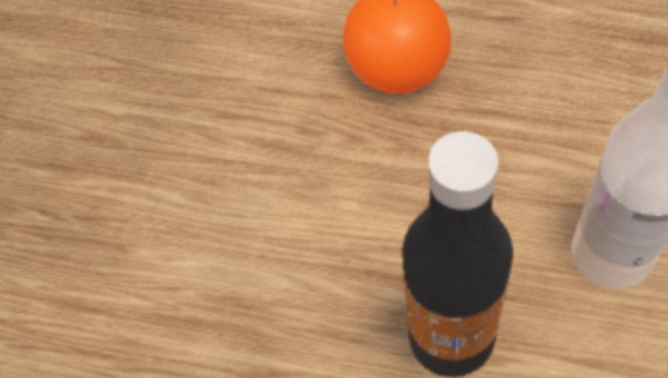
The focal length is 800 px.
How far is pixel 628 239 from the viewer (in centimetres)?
47.9

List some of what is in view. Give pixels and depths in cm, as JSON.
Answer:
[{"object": "bottle", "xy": [457, 260], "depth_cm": 39.1}]

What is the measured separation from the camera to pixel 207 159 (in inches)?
25.09

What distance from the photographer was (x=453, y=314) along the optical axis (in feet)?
1.399

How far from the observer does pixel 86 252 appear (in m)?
0.609
